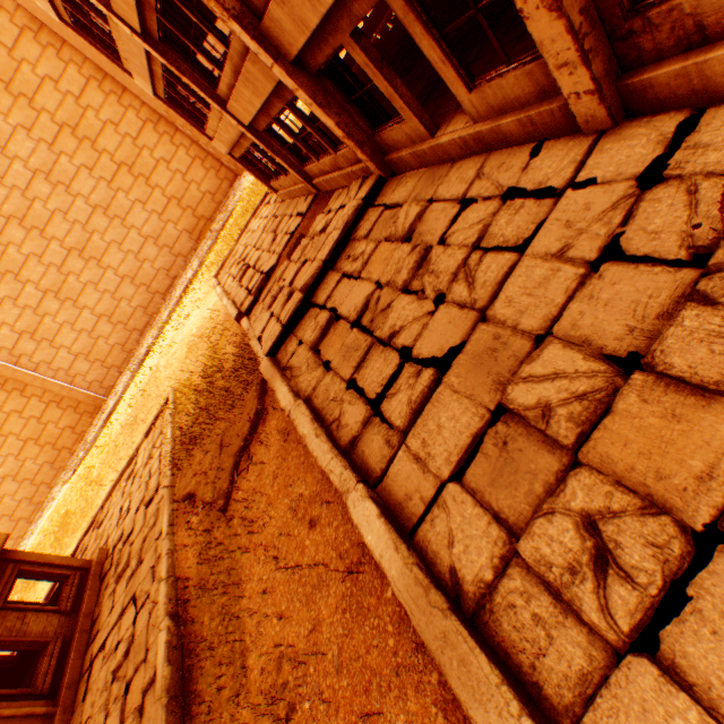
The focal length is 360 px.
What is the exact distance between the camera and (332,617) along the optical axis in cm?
439

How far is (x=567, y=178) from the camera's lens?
413 cm

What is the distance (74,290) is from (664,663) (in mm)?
39154

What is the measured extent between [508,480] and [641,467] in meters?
0.97

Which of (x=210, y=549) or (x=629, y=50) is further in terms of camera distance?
(x=210, y=549)

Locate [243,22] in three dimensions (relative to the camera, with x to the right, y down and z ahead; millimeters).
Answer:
(-2018, -5803, 6180)

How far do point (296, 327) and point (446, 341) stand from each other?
4709 mm

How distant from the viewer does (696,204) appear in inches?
115

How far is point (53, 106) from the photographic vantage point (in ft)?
86.9

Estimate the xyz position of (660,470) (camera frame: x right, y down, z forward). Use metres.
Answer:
(1.94, 0.70, 2.35)

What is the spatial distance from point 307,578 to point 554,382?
4220 mm

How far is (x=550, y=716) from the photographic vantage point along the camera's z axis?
7.41 feet

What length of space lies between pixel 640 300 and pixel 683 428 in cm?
111

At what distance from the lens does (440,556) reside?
3.22 metres

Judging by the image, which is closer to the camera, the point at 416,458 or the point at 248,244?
the point at 416,458

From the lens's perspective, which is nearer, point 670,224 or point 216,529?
point 670,224

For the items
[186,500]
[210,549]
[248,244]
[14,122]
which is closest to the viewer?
[210,549]

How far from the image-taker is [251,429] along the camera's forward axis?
8.33m

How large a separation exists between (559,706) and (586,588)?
28.3 inches

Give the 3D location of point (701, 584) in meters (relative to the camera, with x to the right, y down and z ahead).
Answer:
(1.91, 1.25, 2.03)

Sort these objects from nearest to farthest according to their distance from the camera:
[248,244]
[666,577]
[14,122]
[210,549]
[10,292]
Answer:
[666,577] < [210,549] < [248,244] < [14,122] < [10,292]

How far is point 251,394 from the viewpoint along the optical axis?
29.9 feet

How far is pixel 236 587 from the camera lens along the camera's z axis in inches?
251
